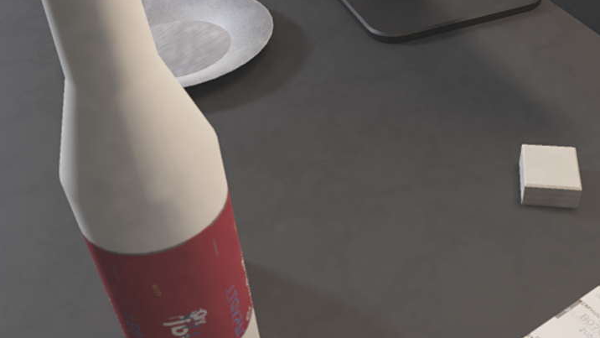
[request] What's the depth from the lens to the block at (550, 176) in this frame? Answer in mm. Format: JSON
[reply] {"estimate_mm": 411}
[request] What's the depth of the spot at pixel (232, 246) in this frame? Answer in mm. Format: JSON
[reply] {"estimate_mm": 288}
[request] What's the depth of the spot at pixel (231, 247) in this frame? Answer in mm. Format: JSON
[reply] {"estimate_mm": 287}
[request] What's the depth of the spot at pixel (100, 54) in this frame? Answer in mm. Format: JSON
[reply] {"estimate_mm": 220}
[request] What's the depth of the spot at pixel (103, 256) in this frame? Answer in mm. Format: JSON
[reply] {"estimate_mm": 265}
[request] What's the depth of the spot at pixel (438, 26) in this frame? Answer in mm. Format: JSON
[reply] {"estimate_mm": 581}
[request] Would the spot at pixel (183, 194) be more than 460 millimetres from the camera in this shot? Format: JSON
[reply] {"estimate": false}
